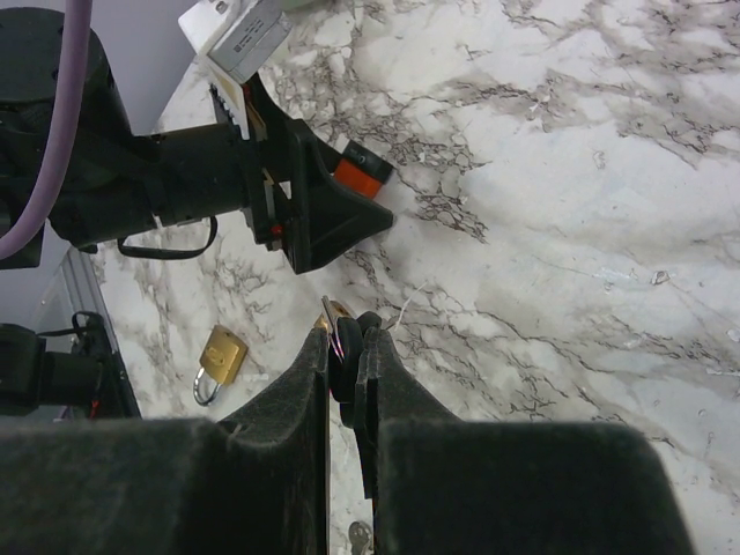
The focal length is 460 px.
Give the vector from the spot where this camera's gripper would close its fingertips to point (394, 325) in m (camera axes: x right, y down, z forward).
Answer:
(0.023, 0.015, 0.180)

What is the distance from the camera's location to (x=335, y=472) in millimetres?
92

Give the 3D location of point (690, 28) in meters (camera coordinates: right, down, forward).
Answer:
(0.182, -0.143, 0.256)

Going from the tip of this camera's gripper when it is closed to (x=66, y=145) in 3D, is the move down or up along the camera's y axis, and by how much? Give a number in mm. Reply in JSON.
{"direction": "up", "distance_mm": 73}

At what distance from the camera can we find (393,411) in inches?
3.13

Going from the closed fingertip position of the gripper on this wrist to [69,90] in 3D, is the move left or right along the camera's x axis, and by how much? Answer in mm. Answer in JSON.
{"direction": "left", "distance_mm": 110}

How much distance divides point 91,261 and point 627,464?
0.790 metres

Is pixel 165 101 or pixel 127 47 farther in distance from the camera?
pixel 165 101

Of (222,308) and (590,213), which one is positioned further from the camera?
(222,308)

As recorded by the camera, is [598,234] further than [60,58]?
Yes

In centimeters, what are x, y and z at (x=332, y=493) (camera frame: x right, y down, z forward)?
(-0.8, 4.0, 8.6)

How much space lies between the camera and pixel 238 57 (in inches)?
8.96

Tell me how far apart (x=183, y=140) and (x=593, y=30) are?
0.877 ft

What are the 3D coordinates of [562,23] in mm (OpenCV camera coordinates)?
(129, -173, 305)

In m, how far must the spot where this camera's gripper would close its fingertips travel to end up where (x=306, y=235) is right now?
0.147

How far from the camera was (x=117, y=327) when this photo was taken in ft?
1.920

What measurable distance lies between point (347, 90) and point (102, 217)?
0.255 metres

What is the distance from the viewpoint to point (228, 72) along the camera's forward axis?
9.10 inches

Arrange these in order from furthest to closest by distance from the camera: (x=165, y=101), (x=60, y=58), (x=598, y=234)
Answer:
(x=165, y=101), (x=598, y=234), (x=60, y=58)

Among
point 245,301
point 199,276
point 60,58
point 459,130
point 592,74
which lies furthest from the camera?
point 199,276

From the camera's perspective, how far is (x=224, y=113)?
0.909ft

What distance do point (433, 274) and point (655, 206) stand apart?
13.8 cm

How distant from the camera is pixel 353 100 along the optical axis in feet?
1.356

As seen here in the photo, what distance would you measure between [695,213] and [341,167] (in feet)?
0.792

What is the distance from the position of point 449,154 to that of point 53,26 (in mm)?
241

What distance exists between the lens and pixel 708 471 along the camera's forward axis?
8.13 inches

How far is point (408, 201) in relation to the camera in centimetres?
34.7
